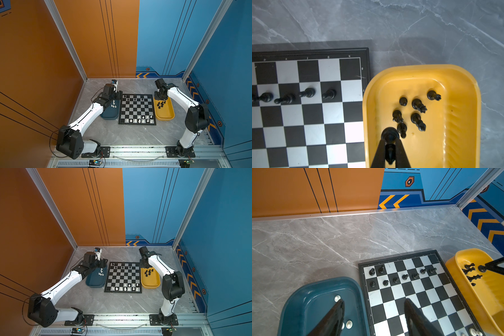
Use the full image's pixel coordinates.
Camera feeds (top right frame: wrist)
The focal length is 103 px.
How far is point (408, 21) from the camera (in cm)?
19.4
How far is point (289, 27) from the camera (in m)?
0.19
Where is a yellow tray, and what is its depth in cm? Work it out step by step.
Pixel: (476, 108)
Edge pixels: (363, 122), (481, 122)
Apparent size = 481 − 363 = 118 px
Actual size ≈ 16.3 cm
Depth = focal length × actual size ÷ apparent size = 103 × 16.3 ÷ 118 = 14.2 cm
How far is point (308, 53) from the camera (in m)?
0.17
